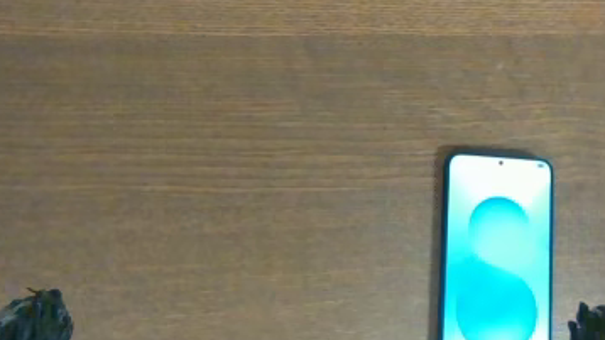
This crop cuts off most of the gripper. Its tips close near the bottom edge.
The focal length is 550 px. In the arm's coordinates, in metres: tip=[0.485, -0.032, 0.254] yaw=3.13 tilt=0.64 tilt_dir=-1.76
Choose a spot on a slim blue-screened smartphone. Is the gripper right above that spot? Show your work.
Slim blue-screened smartphone: pixel (495, 183)
Where the gripper would land: (273, 260)
Offset right in the image ≈ 0.147 m
Offset up in the image ≈ 0.052 m
Image right, in the arm's axes = (cos(yaw), sin(yaw)) = (cos(3.13), sin(3.13)) = (-1.000, 0.012)
Image up, in the arm's axes = (-sin(yaw), cos(yaw)) = (-0.012, -1.000)
Move = offset right · image right + offset up · image up = 0.147 · (-1.000, 0.012) + 0.052 · (-0.012, -1.000) = (-0.148, -0.050) m
New position = tip + move = (0.485, -0.032) + (-0.148, -0.050) = (0.337, -0.082) m
Distance to move = √((-0.148)² + (-0.050)²) = 0.156 m
Lined up (within 0.02 m)? 0.156 ≥ 0.02, so no
